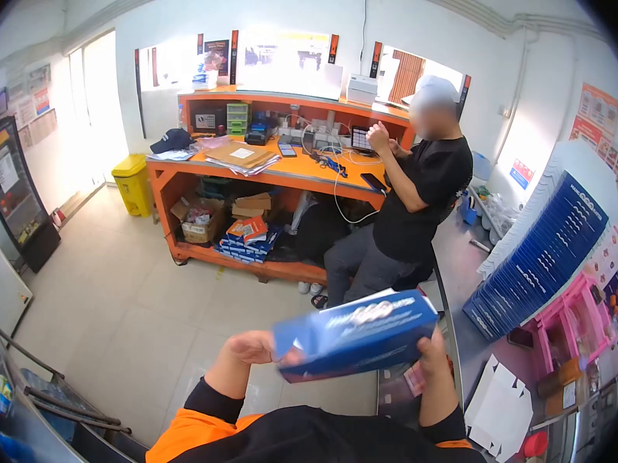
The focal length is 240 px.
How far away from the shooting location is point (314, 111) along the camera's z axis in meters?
1.547

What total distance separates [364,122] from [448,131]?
2.117 ft

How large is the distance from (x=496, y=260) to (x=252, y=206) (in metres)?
1.628

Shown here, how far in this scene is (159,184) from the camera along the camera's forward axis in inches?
50.57

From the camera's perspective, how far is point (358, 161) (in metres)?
1.279

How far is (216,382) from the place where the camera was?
0.988 ft

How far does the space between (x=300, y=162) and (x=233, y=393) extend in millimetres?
1105

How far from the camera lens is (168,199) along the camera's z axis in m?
1.456

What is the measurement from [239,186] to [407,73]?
2.307 meters

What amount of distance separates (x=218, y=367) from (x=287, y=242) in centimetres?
160.2

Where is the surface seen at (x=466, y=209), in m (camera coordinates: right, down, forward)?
(0.852, -0.123, 1.076)

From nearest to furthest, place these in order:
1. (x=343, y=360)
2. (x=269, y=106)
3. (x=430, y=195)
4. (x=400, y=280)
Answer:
1. (x=343, y=360)
2. (x=430, y=195)
3. (x=400, y=280)
4. (x=269, y=106)

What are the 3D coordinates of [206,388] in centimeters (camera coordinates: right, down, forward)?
(-17.0, 26.5, 30.9)

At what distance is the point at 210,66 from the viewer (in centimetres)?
115.1

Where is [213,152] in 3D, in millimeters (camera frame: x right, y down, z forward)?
(-510, -431, 1152)

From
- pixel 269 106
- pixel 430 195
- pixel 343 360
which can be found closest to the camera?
pixel 343 360

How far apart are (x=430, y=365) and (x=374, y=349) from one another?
0.380ft

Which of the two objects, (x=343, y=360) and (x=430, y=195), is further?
(x=430, y=195)

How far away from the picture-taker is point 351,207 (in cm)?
185.5

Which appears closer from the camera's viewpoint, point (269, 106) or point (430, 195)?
point (430, 195)

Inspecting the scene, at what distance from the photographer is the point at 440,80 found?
701 mm

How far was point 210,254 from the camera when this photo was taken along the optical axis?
5.375ft
